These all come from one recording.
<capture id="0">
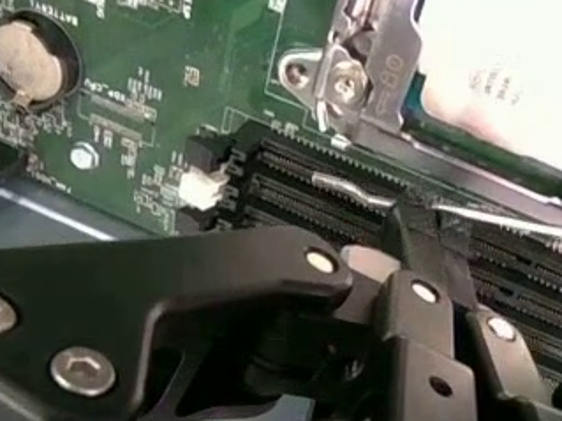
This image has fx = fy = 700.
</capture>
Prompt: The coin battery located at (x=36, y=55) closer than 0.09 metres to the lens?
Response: no

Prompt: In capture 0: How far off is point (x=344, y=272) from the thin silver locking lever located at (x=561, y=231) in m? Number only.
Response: 0.068

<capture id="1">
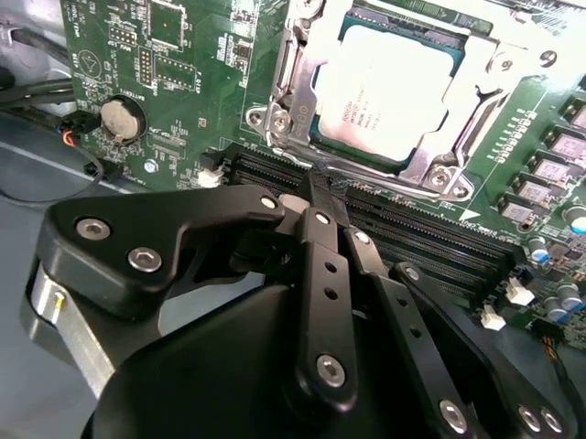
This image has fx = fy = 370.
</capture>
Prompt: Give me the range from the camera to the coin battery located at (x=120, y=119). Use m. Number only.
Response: 0.175

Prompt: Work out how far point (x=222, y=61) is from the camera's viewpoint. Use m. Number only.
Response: 0.151

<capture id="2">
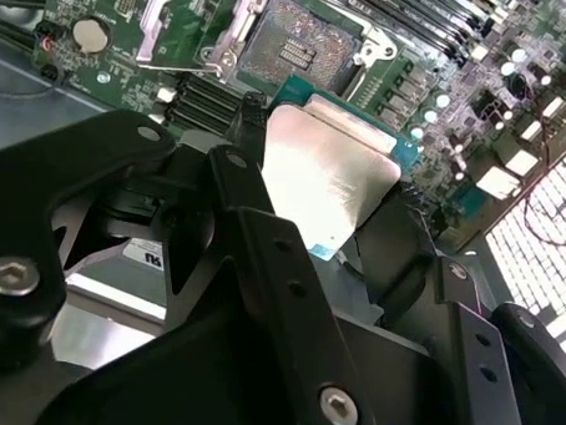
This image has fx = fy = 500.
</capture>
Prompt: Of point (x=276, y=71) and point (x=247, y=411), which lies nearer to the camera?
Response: point (x=247, y=411)

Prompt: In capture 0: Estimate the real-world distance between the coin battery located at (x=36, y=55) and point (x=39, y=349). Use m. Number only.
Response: 0.125

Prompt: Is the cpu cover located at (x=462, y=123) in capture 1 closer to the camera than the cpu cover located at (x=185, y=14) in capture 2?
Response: yes

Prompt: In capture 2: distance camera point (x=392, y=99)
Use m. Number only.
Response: 0.304

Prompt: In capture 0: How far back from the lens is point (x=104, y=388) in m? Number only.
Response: 0.072

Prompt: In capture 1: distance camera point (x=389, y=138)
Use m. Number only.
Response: 0.141

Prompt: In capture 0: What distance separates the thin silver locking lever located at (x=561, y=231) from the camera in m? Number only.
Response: 0.155

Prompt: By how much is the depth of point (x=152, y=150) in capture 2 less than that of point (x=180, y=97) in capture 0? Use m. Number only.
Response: 0.081

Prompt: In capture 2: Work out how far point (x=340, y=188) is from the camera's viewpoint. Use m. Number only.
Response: 0.150

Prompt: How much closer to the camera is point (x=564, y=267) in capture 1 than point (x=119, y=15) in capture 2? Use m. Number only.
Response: 0.127

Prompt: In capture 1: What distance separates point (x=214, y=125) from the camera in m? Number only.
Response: 0.169

